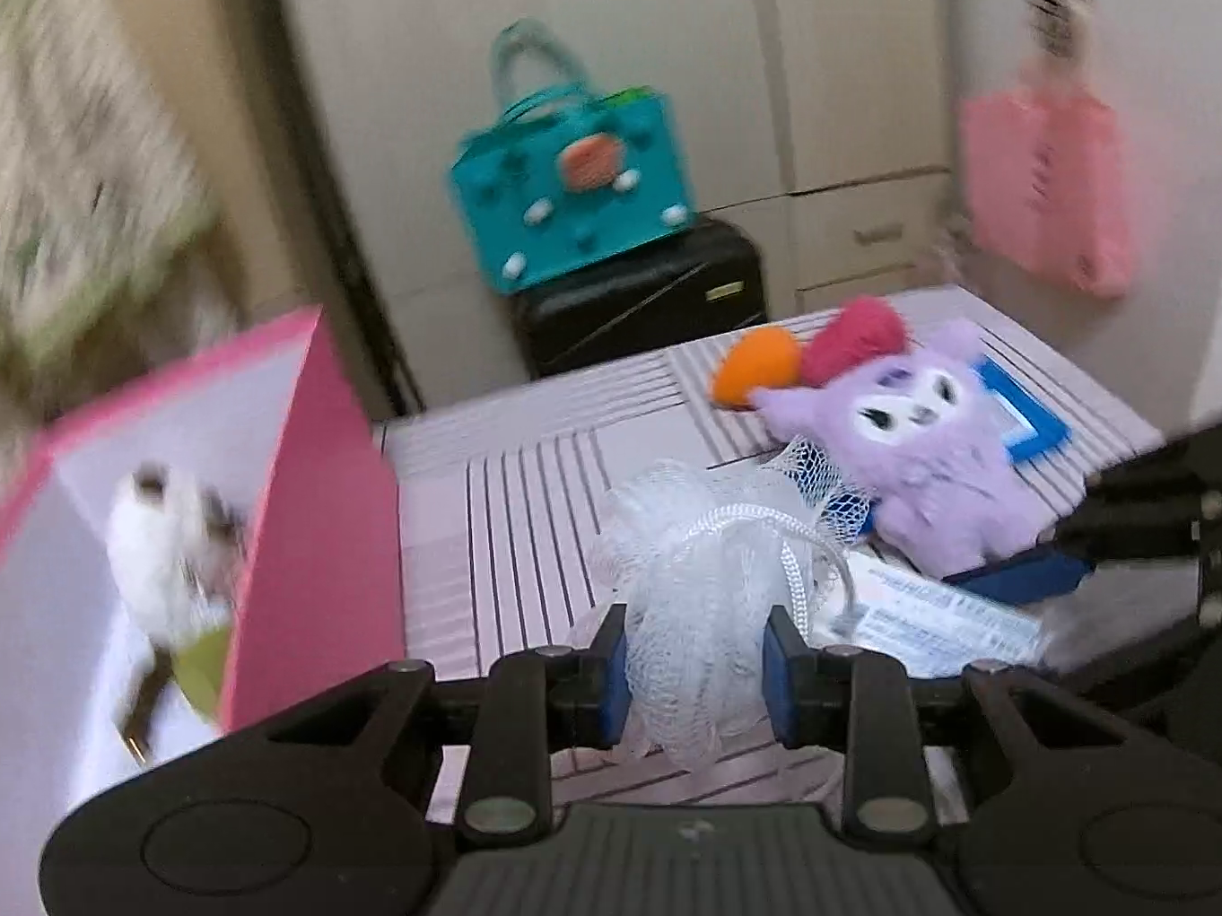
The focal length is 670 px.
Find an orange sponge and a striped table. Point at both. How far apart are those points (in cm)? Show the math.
Orange sponge: pixel (757, 359), depth ≈ 34.2 cm
Striped table: pixel (524, 522), depth ≈ 31.3 cm
Gap across the image ≈ 14.0 cm
Depth gap = 34.2 - 31.3 = 2.9 cm
Total distance = sqrt(gap across the image^2 + depth gap^2) = sqrt(14.0^2 + 2.9^2) = 14.3 cm
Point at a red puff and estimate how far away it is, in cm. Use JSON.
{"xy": [851, 332], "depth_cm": 32.1}
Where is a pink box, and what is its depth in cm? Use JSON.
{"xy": [318, 502], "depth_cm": 20.9}
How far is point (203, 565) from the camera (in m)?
0.255
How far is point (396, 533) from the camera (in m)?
0.310
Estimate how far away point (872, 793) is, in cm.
6.4
